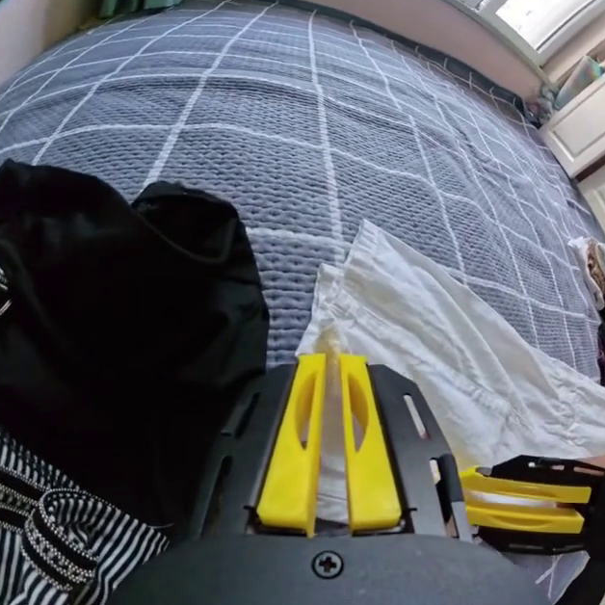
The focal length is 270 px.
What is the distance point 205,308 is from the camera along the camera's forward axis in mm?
141

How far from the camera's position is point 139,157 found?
0.792 feet

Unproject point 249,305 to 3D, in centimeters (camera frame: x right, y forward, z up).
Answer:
(-3.3, 16.9, -0.2)

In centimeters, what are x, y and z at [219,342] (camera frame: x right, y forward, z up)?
(-4.5, 14.3, -2.0)

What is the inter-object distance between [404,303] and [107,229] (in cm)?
23.3

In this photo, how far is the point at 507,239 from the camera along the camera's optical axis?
1.366 feet

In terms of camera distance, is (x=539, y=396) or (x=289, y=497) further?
(x=539, y=396)

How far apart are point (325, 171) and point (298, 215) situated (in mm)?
85

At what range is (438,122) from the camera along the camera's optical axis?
1.736 feet

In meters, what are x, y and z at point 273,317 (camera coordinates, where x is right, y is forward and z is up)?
(-0.023, 0.208, -0.011)

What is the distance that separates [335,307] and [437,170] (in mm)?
358

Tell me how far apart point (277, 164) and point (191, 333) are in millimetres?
222

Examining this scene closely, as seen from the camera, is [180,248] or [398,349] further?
[398,349]

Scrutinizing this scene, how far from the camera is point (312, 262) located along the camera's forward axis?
0.24 meters

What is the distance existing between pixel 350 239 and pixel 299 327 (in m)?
0.11

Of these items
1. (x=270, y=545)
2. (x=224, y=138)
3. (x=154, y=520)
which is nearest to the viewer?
(x=270, y=545)

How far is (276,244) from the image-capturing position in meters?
0.24

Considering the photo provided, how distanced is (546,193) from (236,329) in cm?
110.3

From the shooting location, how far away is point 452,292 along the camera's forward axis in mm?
277

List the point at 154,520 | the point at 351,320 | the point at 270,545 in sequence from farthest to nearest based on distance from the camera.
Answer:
the point at 351,320 → the point at 154,520 → the point at 270,545

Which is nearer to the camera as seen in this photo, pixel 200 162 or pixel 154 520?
pixel 154 520

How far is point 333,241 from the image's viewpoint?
25.8 centimetres

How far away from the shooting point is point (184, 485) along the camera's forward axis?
0.428 feet
